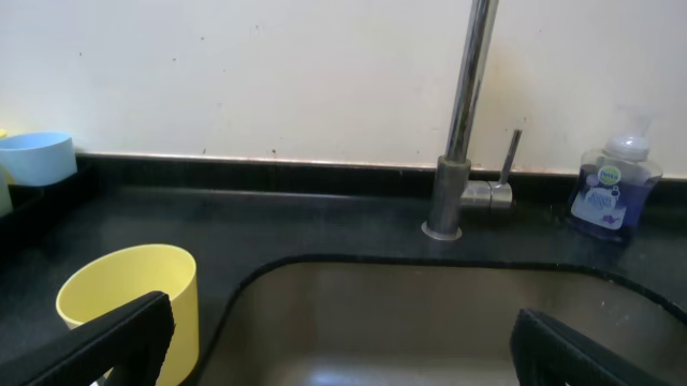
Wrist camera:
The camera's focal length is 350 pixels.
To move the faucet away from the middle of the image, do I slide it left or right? Right.
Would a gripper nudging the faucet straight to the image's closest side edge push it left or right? Right.
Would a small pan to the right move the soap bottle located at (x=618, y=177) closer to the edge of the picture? No.
